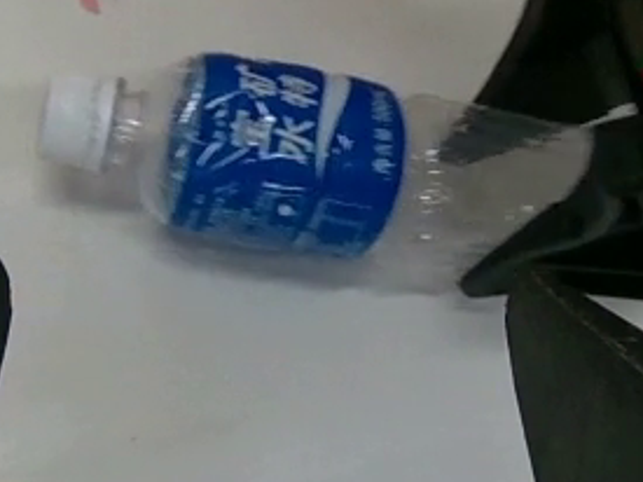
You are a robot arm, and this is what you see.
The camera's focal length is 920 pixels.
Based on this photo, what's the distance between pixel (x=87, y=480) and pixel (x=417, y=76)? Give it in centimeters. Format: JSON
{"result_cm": 21.5}

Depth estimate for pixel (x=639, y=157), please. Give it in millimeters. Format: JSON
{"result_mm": 256}

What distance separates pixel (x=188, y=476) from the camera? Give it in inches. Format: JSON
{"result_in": 11.7}

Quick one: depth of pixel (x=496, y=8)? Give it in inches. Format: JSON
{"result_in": 17.0}

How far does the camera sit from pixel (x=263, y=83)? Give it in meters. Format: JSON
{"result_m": 0.285}

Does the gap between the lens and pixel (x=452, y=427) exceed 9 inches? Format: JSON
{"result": true}

